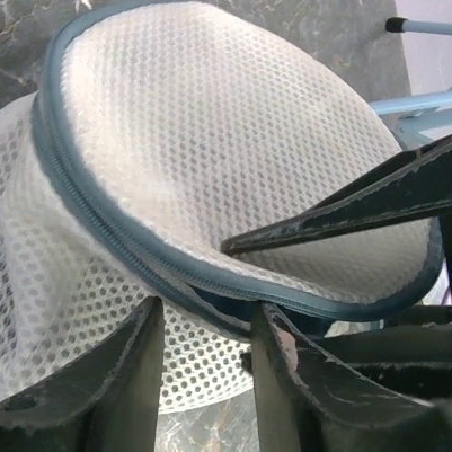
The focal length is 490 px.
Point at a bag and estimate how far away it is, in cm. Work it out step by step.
Position in the image: (185, 135)
Endpoints: (57, 36), (239, 392)
Size in pixels = √((239 − 57)² + (392 − 36)²) = 400 px
Actual size ≈ 14.1 cm
Depth = focal length × actual size ÷ size in pixels = 490 × 14.1 ÷ 400 = 17.3 cm
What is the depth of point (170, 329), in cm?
15.8
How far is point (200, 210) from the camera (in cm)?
15.3
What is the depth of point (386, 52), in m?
0.644
